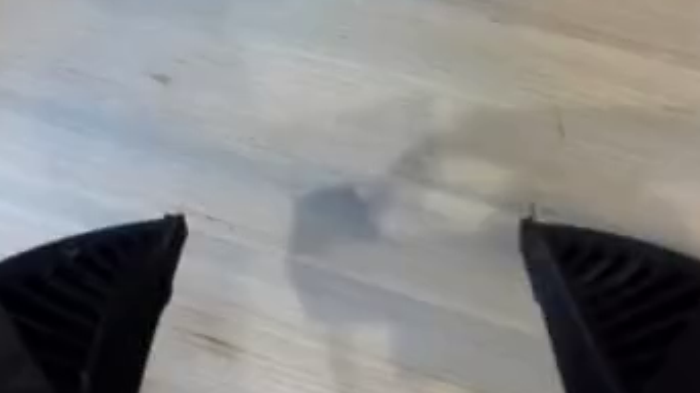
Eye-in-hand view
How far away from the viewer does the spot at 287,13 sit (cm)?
Roughly 37.5 cm.
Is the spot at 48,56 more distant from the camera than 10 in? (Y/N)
Y
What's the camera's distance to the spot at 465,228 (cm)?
The spot at 465,228 sits about 37.6 cm away.
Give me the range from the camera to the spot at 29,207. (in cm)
Approximately 40.2 cm.
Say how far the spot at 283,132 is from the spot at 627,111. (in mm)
About 169 mm, straight-line.
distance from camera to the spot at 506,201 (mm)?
Somewhere near 372 mm.
